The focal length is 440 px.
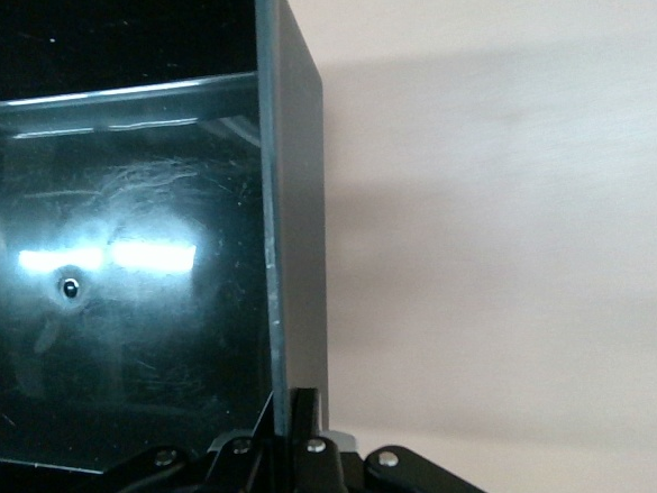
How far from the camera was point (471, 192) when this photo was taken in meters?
0.28

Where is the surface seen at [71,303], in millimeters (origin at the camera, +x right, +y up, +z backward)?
(-150, -33, -249)

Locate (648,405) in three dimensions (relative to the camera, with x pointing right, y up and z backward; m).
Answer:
(0.208, -0.103, -0.281)

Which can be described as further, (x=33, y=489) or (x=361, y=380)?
(x=361, y=380)

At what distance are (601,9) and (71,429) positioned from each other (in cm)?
39.7

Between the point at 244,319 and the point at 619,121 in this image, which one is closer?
the point at 244,319

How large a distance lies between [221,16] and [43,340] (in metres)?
0.22

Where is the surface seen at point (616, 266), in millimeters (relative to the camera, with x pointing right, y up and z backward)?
(180, -13, -272)

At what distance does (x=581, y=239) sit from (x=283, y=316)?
23.5cm

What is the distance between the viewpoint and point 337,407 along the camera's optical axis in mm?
331

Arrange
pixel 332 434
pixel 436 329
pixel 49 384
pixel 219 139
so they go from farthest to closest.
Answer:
1. pixel 436 329
2. pixel 49 384
3. pixel 219 139
4. pixel 332 434

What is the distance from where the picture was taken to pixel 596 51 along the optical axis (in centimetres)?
25.7

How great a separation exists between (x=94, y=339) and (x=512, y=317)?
0.863 ft

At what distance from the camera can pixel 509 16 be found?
0.26 metres

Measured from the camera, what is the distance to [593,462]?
0.966ft

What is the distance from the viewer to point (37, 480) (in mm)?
239

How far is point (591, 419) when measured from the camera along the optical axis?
11.43 inches

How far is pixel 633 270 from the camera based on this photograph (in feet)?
0.89

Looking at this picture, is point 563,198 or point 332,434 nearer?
point 332,434

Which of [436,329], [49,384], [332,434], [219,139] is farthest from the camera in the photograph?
[436,329]

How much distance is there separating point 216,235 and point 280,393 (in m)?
0.12

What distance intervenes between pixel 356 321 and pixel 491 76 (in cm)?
18.5

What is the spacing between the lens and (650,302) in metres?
0.27
